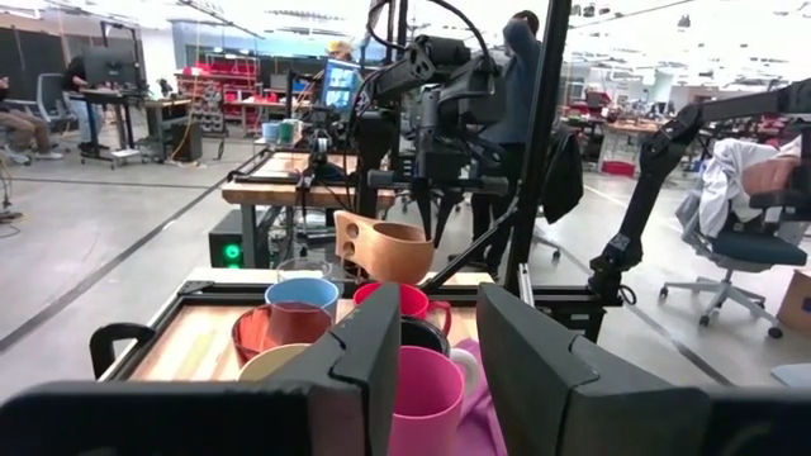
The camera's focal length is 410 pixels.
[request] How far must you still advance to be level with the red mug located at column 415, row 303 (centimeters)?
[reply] Approximately 31.8 cm.
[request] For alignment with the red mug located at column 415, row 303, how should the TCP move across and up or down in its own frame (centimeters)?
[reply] To center the red mug located at column 415, row 303 on the tool axis, the gripper moves 0.3 cm to the left and 18.2 cm down.
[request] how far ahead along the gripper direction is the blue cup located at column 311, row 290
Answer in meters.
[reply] Approximately 0.320 m.
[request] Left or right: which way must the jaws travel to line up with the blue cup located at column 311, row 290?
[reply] Hmm, left.
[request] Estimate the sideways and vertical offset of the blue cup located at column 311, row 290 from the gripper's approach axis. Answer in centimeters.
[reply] Go 12.2 cm to the left and 16.8 cm down.
